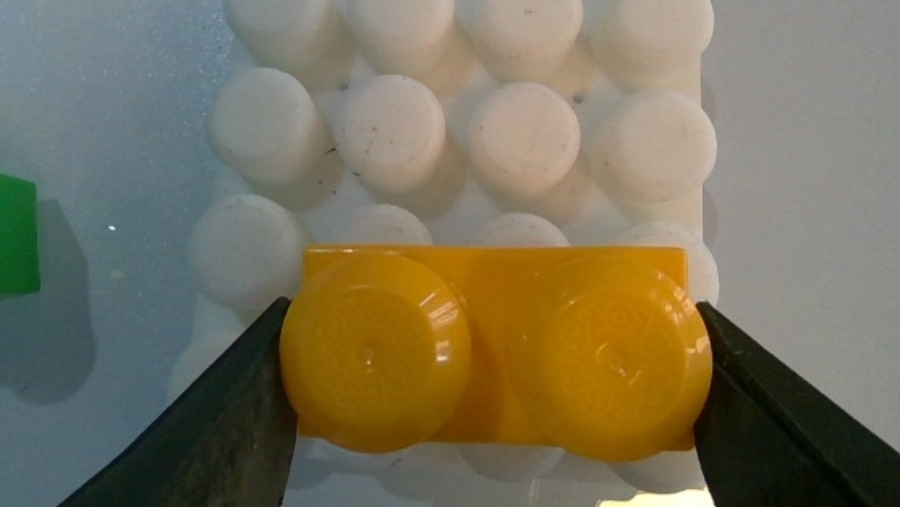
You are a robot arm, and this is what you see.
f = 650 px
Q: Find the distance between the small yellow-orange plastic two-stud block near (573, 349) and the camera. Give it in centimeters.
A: Roughly 8.0 cm from the viewpoint.
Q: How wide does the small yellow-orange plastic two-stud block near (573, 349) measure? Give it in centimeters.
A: Probably around 2.7 cm.
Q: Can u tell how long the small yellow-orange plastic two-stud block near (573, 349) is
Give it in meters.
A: I'd say 0.055 m.
